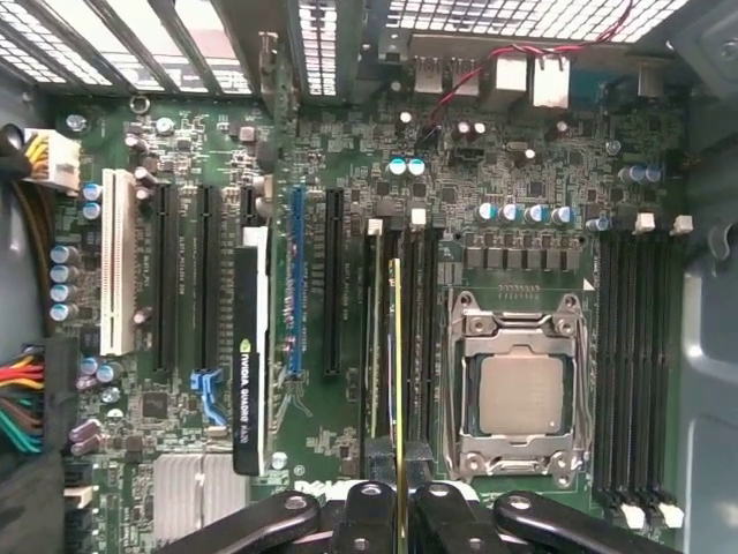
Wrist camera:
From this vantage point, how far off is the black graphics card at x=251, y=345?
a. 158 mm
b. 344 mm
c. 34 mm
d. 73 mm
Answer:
a
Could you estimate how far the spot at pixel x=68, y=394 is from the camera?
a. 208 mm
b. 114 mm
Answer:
a
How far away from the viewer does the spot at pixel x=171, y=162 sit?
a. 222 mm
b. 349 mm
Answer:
a
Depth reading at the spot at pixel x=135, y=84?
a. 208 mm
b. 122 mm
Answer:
a
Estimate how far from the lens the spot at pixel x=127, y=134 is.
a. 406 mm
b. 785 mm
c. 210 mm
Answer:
c
